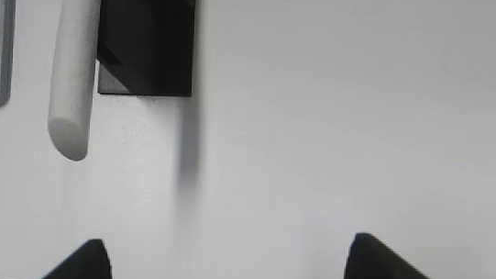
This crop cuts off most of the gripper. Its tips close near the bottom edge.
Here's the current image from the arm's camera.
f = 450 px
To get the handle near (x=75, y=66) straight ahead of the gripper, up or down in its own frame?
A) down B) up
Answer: B
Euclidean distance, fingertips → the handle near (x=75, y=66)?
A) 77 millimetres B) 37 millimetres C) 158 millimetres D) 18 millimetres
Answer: C
